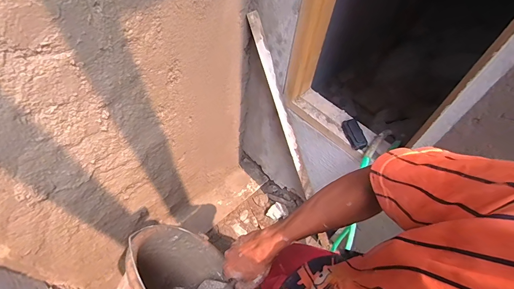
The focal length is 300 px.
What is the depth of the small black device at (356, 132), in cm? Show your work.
Edge pixels: (347, 119), (362, 149)
Real size ≈ 11.3 cm
Size in the image = √((362 - 347)² + (149 - 119)²) = 34 px
Distance from the camera = focal length × real size / size in the image = 300 × 11.3 / 34 = 99.7 cm
